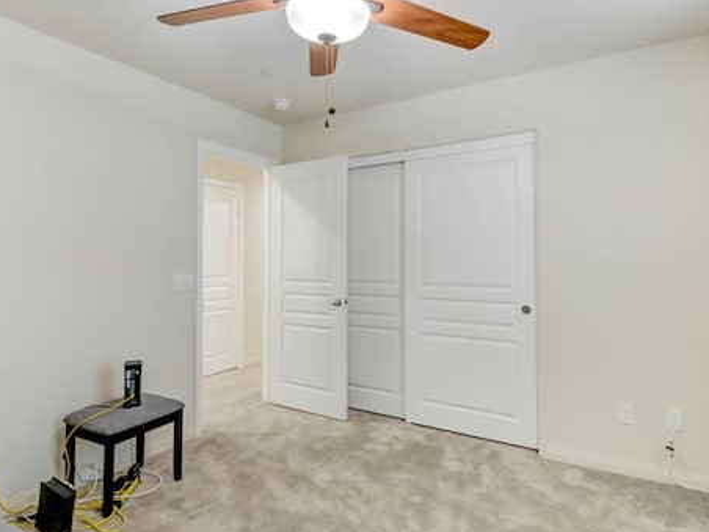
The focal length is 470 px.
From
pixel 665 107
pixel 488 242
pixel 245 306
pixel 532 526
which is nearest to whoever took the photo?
pixel 532 526

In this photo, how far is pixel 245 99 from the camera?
3.47m

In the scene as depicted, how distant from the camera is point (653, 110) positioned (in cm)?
276

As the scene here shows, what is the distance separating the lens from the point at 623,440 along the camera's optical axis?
2.88 m

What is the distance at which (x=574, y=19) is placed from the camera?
94.6 inches

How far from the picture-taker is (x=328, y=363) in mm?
3762

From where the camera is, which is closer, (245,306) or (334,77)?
(334,77)

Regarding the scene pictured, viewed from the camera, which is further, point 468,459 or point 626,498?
point 468,459

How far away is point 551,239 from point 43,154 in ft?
9.94

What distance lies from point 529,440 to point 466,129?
214 centimetres

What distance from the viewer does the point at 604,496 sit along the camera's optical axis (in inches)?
102

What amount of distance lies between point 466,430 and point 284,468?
134cm

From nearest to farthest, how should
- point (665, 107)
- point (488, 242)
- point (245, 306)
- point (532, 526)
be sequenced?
point (532, 526), point (665, 107), point (488, 242), point (245, 306)

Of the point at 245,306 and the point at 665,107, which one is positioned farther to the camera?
the point at 245,306

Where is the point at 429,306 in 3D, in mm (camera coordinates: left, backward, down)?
(-554, -3599, 300)

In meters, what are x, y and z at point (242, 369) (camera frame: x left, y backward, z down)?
(1.29, -5.41, 1.17)

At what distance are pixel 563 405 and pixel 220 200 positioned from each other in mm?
3986

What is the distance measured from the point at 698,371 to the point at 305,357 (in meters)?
2.59

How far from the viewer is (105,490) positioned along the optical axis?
7.56 feet

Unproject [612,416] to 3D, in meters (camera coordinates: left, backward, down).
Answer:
(-1.52, -2.91, 0.89)

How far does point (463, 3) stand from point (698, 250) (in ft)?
6.09

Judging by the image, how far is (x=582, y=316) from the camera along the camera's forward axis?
299cm

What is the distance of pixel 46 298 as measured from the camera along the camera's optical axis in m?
2.47
